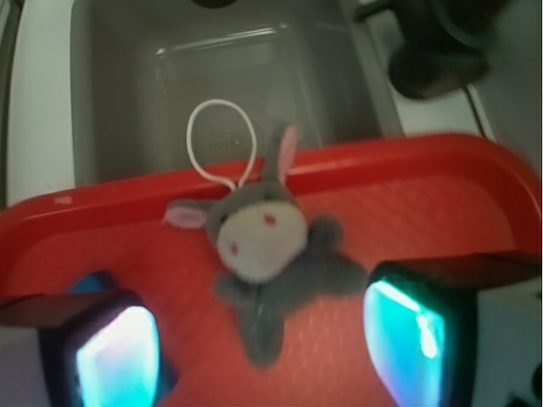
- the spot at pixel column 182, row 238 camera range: 13.2cm
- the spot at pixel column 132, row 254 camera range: 13.1cm
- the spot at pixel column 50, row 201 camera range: 12.1cm
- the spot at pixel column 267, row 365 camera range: 12.2cm
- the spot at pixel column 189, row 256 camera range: 13.1cm
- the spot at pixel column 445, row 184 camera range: 13.5cm
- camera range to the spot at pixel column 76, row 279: 12.7cm
